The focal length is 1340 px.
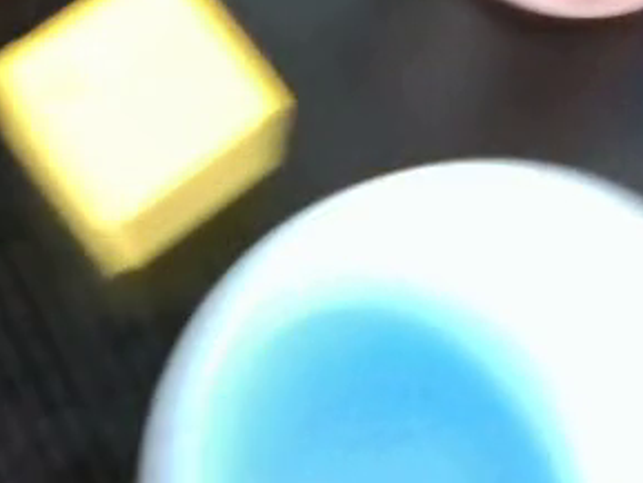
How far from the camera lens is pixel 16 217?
273mm

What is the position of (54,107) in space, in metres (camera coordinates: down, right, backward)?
(-0.024, -0.048, -0.241)

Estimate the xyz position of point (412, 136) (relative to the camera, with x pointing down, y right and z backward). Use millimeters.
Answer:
(-22, 19, -288)

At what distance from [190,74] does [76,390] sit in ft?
0.224

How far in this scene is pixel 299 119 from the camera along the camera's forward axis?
286 millimetres

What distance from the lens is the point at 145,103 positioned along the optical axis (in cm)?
24.3

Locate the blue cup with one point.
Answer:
(486,459)

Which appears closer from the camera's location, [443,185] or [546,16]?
[443,185]

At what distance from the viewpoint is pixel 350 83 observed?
0.950 ft

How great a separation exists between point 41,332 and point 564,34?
0.130 meters

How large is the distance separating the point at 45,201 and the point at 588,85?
0.390 feet

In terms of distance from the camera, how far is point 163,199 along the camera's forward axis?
0.246 metres

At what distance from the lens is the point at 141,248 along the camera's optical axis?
26.5cm

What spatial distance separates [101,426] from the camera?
26.4 cm

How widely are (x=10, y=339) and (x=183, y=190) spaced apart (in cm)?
5.0

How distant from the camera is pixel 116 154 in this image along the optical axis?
241 millimetres
